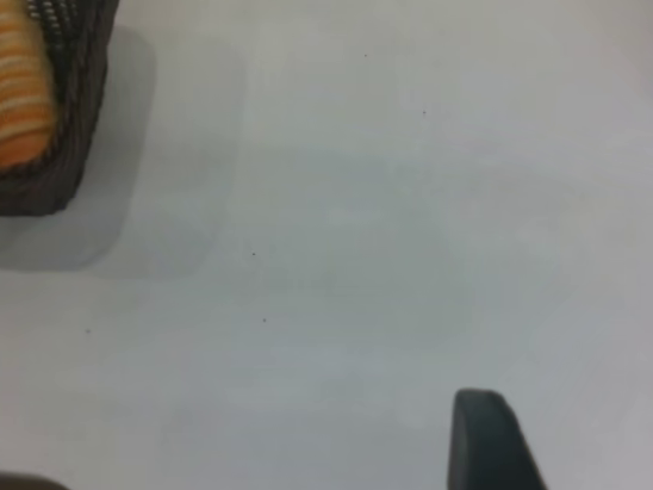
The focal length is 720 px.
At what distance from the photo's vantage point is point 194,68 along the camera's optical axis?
20.93 inches

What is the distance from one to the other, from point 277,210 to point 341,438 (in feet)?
0.510

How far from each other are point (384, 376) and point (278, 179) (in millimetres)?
152

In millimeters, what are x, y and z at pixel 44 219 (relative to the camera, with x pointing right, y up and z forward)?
(-183, 16, 469)

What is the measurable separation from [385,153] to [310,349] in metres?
0.154

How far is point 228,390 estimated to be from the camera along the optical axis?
425mm

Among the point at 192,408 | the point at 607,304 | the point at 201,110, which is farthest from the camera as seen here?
the point at 201,110

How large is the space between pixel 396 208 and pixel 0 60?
267 millimetres

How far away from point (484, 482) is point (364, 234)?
0.386 meters

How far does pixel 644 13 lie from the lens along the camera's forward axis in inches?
22.82

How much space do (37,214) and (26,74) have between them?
0.283 feet

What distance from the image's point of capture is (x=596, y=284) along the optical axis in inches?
18.57

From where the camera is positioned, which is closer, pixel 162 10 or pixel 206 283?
pixel 206 283

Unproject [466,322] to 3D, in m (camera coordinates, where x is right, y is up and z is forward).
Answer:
(0.087, -0.048, 0.454)

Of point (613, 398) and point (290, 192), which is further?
point (290, 192)

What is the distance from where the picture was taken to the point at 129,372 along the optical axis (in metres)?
0.427

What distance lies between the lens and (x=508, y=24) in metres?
0.567

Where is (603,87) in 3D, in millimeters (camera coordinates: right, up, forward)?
(202, 115, 544)

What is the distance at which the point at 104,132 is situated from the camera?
1.646 ft

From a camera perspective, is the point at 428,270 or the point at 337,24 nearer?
the point at 428,270

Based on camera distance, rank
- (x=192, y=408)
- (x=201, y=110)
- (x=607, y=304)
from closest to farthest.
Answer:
(x=192, y=408)
(x=607, y=304)
(x=201, y=110)

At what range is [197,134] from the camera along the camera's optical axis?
0.506 m

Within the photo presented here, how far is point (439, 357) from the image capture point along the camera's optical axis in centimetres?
44.3
